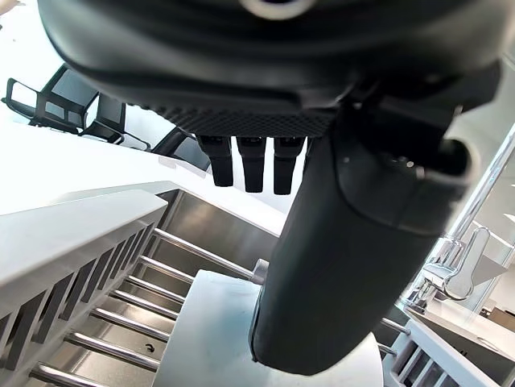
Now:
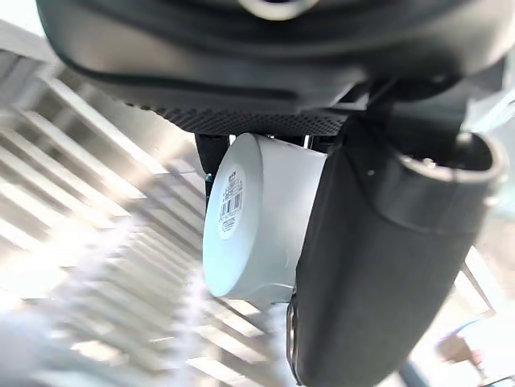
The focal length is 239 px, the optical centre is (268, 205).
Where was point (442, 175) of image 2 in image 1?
moved
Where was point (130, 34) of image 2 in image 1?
on the gripper
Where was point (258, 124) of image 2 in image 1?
on the gripper
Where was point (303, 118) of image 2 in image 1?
on the gripper
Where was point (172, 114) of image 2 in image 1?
on the gripper
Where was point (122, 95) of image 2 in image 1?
on the gripper
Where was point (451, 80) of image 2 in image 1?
on the gripper
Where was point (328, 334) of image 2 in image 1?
on the gripper
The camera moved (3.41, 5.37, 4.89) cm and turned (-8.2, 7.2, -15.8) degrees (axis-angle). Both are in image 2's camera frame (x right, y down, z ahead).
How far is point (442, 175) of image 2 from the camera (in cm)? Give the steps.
Same point in image 1: it moved, so can't triangulate
Depth ≈ 4.1 cm
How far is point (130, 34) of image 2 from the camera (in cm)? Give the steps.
Same point in image 1: it moves with the camera, so can't triangulate
Depth ≈ 3.8 cm
